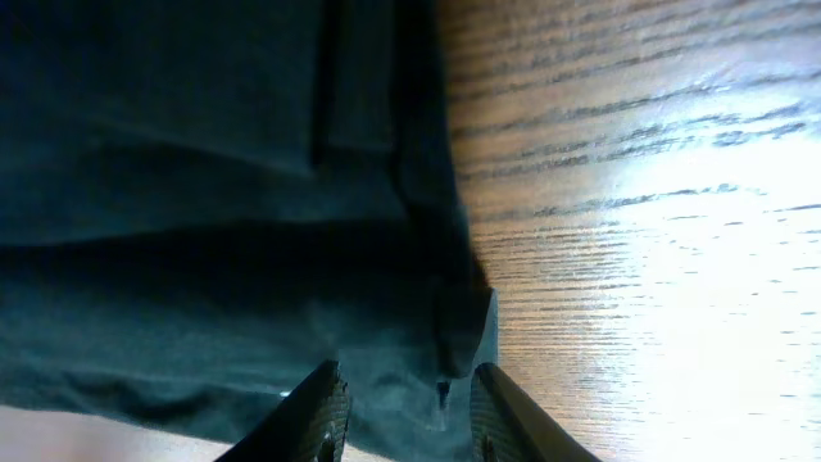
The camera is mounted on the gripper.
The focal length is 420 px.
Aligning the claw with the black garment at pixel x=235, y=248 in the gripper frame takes 41 mm to the left and 26 mm up.
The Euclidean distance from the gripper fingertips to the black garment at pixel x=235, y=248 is 51 mm.
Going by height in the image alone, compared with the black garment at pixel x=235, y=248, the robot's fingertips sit lower.
